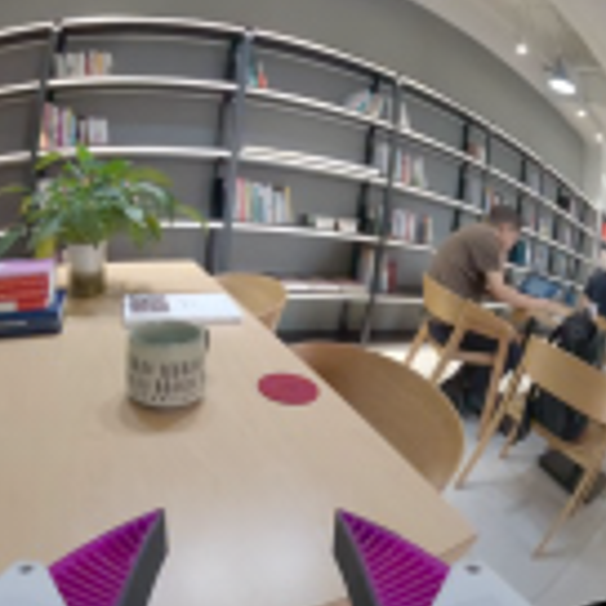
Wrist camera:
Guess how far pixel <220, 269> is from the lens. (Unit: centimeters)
223.4 cm

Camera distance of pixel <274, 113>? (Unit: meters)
2.321 m

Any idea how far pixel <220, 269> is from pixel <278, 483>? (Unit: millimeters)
1966 mm

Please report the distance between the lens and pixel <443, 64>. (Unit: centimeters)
273.3 cm

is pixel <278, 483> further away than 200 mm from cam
yes

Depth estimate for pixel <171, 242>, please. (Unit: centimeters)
226.5 cm

